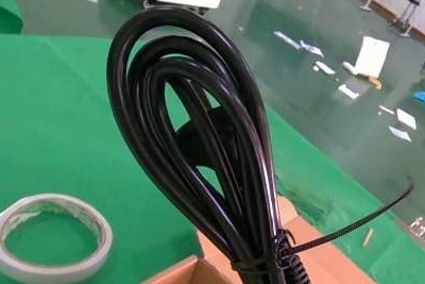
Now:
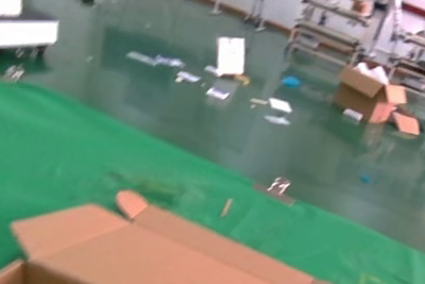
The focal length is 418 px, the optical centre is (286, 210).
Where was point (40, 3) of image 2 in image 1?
out of view
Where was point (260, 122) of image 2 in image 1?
[379, 130]
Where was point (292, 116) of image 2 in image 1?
[414, 132]
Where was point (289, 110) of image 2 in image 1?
[414, 126]
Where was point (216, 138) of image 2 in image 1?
[335, 136]
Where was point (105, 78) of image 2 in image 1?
[249, 50]
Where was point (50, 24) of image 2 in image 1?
out of view
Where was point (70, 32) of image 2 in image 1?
out of view
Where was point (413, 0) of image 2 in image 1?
out of view
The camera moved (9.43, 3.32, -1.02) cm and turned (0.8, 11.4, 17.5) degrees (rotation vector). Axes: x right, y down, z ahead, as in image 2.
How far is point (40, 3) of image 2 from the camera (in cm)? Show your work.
Same point in image 1: out of view, so can't triangulate
Estimated depth ≈ 417.2 cm
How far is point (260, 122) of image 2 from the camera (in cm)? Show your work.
Same point in image 1: (379, 130)
Lens distortion: small
Corrected for the turn = (379, 130) rotated by (-0.8, -11.4, -17.5) degrees = (269, 126)
Disparity in x = 269 - 260 = 9 px, too small to triangulate
Estimated depth ≈ 343.7 cm
